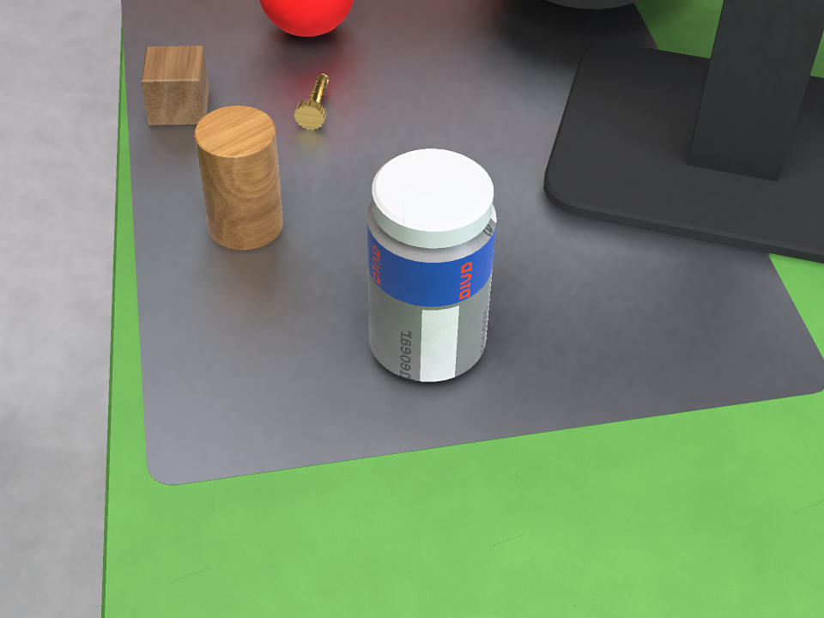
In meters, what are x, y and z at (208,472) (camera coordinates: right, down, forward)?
(-0.101, 0.081, 0.624)

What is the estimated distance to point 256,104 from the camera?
0.821 meters

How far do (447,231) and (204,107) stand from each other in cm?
28.1

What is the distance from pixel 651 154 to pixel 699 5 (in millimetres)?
187

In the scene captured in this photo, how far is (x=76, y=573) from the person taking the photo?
1.589 meters

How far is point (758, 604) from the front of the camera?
22.83 inches

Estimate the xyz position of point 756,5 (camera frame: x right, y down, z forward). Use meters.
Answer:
(0.187, -0.164, 0.682)

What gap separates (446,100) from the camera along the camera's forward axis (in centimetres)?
82.6

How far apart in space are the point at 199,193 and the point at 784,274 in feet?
1.145

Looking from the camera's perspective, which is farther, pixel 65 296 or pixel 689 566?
pixel 65 296

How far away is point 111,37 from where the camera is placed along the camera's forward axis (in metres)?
2.359

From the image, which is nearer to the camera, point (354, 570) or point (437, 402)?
point (354, 570)

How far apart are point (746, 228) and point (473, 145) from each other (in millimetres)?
177

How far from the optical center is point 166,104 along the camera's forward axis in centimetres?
79.2

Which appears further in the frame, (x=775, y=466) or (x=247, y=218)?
(x=247, y=218)

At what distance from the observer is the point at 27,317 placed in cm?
188.1

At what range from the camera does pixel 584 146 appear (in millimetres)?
782
